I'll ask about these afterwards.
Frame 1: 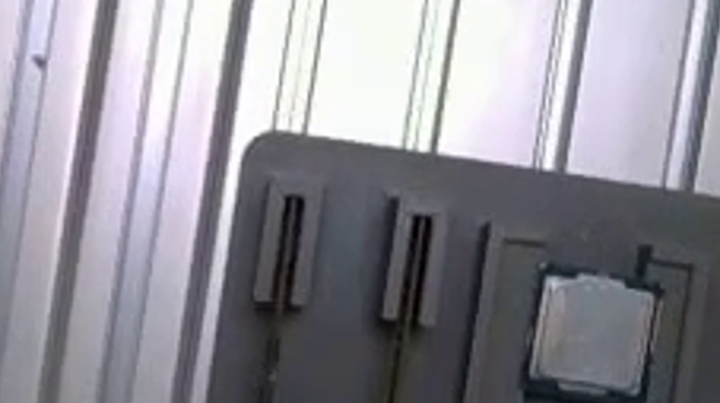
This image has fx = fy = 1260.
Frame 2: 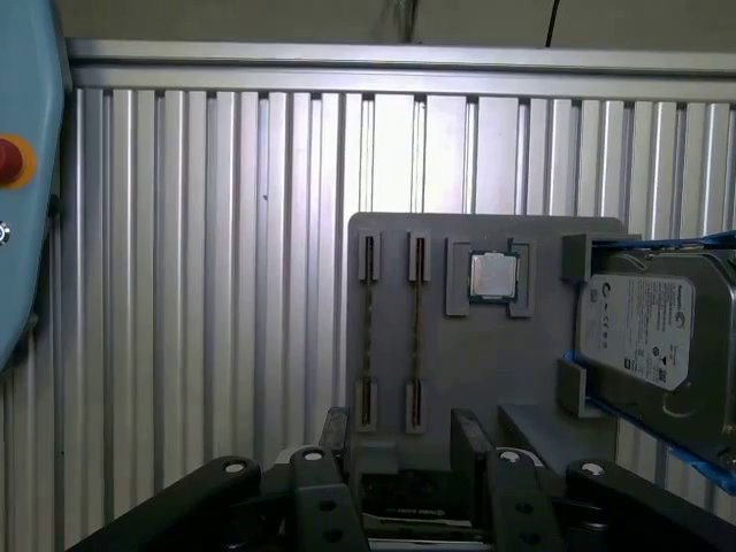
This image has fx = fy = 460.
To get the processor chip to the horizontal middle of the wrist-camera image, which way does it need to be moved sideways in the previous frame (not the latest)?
left
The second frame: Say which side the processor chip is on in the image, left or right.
right
